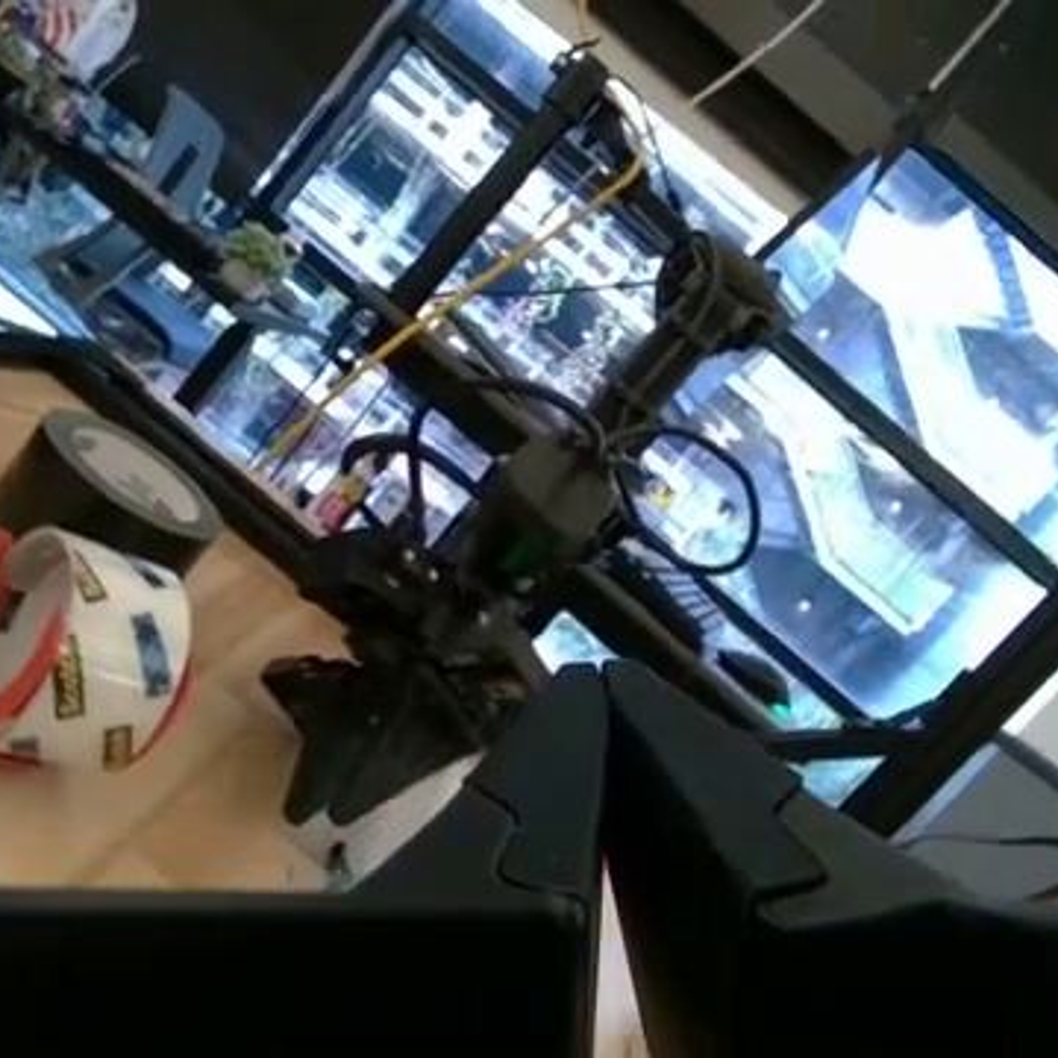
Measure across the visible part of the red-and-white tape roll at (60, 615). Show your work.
Actual size: about 8.8 cm
Opposite edges: (60, 530), (60, 765)
Size in pixels = 765 - 530 = 235 px
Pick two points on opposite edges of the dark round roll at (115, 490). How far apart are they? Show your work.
Actual size: about 11.1 cm
Opposite edges: (3, 473), (210, 505)
Size in pixels = sqrt((210 - 3)^2 + (505 - 473)^2) = 209 px
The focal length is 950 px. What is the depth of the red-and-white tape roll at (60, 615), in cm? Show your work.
Distance = focal length * actual size / size in pixels = 950 * 8.8 / 235 = 35.6 cm
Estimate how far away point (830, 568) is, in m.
3.650
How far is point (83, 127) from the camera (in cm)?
229.4
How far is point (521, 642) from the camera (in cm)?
45.5
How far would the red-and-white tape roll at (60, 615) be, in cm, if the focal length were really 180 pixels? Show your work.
Distance = focal length * actual size / size in pixels = 180 * 8.8 / 235 = 6.7 cm
